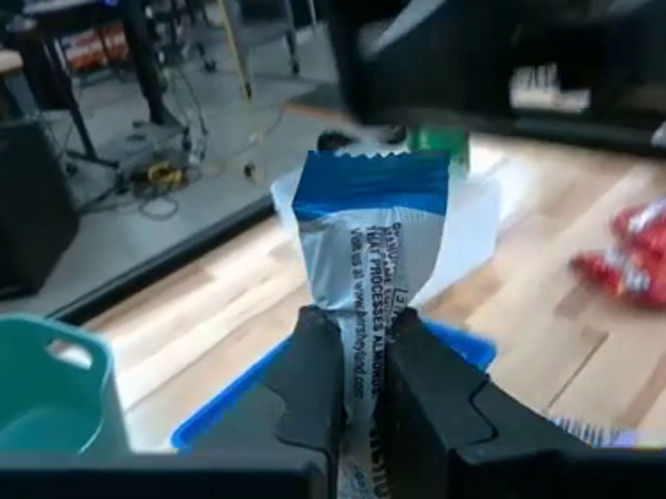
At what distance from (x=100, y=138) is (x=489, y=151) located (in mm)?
3630

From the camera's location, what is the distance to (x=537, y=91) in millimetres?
798

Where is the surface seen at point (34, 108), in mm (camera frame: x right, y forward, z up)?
(-1614, 2972, 761)

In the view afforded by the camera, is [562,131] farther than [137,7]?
No

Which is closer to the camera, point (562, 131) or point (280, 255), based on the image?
point (280, 255)

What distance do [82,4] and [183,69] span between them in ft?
5.35

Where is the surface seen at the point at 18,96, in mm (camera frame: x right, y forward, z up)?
(-1667, 2905, 811)

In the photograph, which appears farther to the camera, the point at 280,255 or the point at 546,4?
the point at 280,255

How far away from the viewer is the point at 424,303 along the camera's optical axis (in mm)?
460

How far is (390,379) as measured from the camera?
8.1cm

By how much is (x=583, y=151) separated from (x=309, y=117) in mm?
3267

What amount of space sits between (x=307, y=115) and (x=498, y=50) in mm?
3792

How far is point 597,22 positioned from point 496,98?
0.04 metres

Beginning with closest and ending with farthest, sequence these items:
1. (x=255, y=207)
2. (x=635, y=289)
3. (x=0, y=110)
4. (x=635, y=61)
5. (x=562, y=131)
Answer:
(x=635, y=61)
(x=635, y=289)
(x=255, y=207)
(x=562, y=131)
(x=0, y=110)

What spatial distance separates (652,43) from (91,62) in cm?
532.1

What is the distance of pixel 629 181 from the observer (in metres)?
0.57

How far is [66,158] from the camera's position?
343.2cm

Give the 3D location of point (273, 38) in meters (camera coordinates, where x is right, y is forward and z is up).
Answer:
(-0.472, 4.435, 1.663)

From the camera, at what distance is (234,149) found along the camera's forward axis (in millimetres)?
3471

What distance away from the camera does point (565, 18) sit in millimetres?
159

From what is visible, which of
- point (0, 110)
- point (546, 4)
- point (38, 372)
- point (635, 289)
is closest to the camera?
point (546, 4)

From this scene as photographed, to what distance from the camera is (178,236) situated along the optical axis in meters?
2.58

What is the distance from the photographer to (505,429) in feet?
0.21
